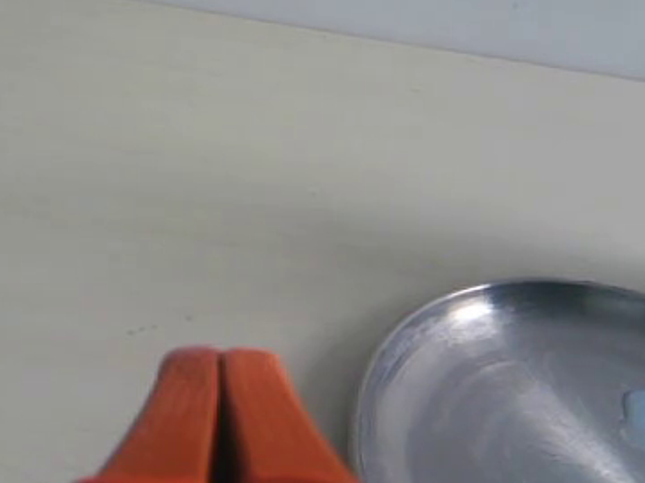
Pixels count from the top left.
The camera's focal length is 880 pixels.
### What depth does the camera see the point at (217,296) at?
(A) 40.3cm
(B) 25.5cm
(A)

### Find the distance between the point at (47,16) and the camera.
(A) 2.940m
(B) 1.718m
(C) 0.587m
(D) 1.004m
(C)

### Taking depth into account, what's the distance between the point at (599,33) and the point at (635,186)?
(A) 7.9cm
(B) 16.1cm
(B)

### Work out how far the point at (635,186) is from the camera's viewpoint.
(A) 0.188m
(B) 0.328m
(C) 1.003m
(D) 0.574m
(D)

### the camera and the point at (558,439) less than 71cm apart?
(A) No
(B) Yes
(B)

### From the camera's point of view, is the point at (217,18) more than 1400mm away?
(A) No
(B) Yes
(A)

